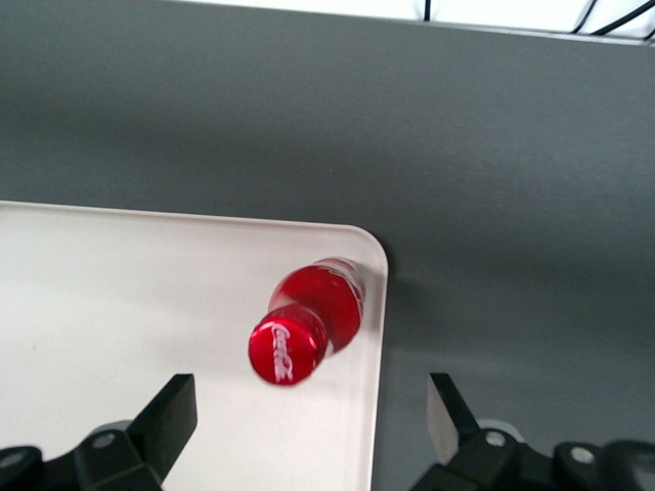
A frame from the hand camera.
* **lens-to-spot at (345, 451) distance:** 12.7 inches
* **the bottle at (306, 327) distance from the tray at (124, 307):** 9.2 inches
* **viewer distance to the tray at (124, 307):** 13.2 inches
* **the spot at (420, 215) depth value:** 12.6 inches
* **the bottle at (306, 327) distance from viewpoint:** 6.7 inches
